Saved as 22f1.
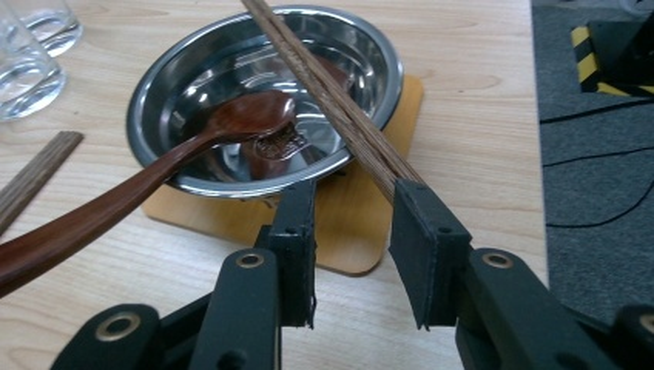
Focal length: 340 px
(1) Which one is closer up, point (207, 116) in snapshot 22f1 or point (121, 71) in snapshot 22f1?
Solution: point (207, 116) in snapshot 22f1
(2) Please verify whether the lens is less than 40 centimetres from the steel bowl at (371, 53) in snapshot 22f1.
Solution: yes
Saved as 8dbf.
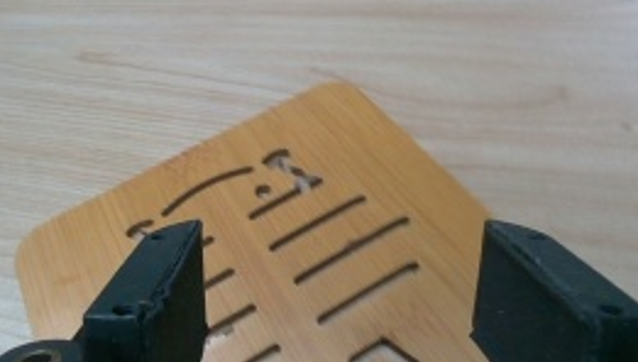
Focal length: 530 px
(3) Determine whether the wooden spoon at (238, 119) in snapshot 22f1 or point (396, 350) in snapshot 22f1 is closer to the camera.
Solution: point (396, 350) in snapshot 22f1
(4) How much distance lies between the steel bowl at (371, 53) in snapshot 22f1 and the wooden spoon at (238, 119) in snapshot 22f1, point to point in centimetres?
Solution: 8.0 centimetres
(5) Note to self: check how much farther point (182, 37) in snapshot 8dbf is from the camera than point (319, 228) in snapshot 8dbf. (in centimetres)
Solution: 8.1 centimetres
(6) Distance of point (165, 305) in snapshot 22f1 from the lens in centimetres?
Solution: 15.9 centimetres
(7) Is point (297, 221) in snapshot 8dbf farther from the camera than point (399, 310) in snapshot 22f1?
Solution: yes
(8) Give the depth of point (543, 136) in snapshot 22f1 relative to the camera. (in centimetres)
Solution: 92.5 centimetres
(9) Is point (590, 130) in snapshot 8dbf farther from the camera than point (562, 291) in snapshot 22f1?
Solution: no
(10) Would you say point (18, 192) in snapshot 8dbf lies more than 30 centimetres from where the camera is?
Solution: no
